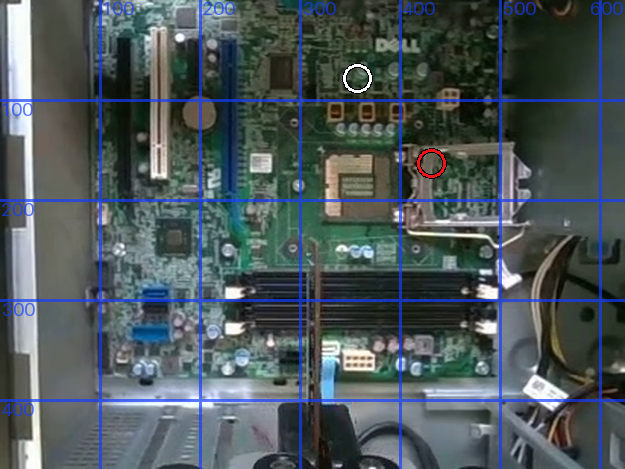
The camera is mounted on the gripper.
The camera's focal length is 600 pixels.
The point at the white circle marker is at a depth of 364 mm.
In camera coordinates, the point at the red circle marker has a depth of 363 mm.
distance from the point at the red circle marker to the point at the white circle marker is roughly 67 mm
